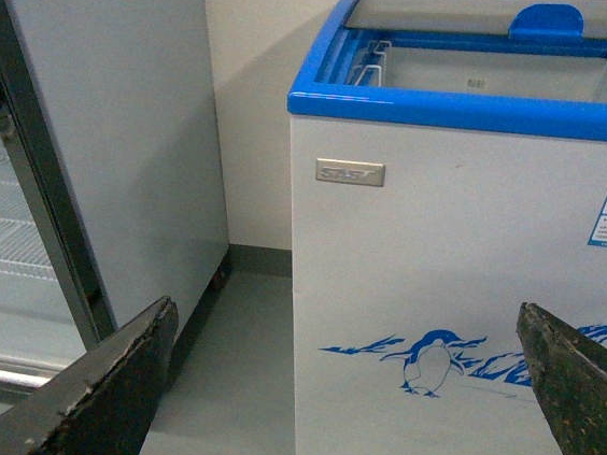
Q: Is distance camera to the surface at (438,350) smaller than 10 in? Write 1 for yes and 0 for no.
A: 0
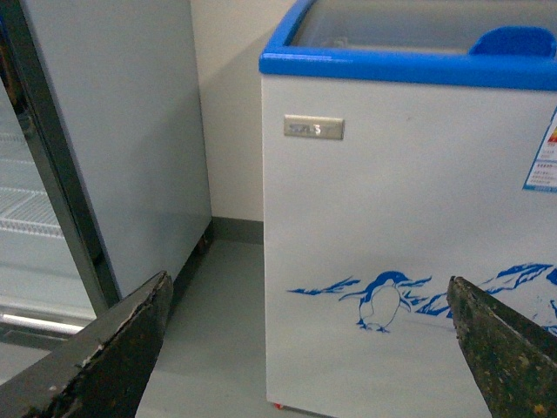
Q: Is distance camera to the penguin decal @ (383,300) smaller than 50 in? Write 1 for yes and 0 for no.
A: 1
